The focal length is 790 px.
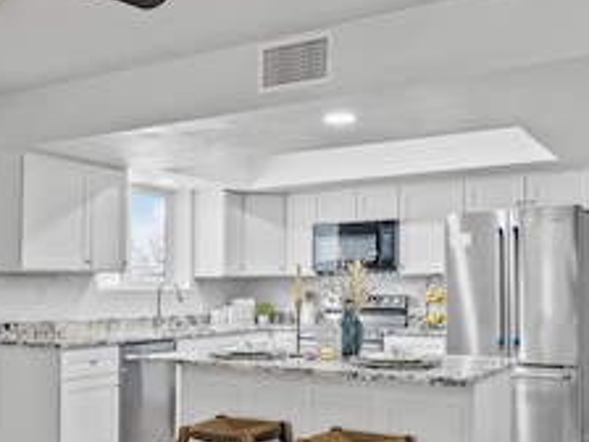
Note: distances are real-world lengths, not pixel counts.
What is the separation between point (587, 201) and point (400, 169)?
141cm

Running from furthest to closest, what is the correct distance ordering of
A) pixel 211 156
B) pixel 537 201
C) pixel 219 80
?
pixel 537 201, pixel 211 156, pixel 219 80

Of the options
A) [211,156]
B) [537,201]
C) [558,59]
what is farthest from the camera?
[537,201]

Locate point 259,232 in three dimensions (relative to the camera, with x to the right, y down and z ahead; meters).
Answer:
(-0.34, 0.12, 7.15)

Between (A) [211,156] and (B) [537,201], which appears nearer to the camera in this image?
(A) [211,156]

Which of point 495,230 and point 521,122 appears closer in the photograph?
point 521,122

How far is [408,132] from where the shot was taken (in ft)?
15.1

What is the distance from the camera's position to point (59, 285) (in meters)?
5.41

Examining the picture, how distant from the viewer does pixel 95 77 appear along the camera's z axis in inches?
176

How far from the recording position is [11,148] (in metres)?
4.86

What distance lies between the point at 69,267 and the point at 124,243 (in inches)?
22.8

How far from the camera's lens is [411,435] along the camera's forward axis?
11.1 ft

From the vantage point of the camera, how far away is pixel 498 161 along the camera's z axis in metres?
5.99

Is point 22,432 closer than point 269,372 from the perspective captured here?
No

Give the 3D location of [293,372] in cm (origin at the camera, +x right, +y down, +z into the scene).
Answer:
(-1, 69, 354)

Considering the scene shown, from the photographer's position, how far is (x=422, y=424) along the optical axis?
3.36m

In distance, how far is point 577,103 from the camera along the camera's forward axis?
4.01 meters

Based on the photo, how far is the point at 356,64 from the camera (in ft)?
11.9

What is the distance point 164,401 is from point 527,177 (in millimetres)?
3226

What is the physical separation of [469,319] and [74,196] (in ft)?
9.64

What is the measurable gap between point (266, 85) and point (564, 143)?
7.12 feet

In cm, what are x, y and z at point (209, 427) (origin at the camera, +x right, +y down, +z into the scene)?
(-39, 94, 351)

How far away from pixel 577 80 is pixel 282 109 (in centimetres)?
129
